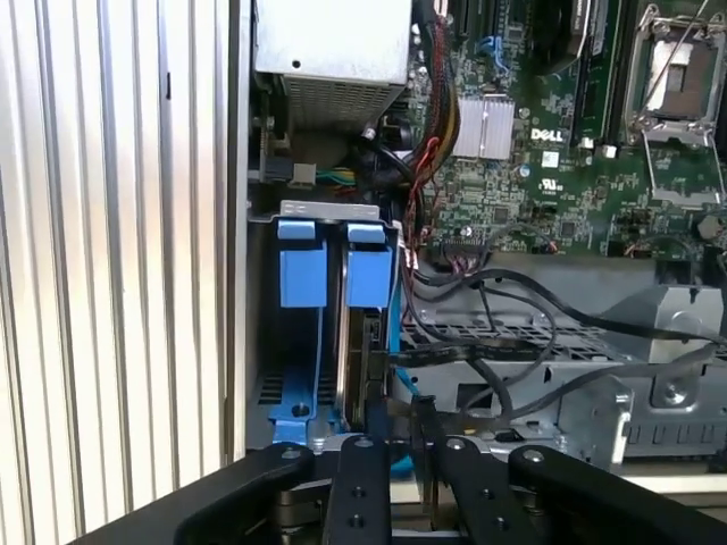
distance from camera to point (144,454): 365 mm.
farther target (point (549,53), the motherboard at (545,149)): The motherboard at (545,149).
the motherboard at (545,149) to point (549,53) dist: 76 mm.
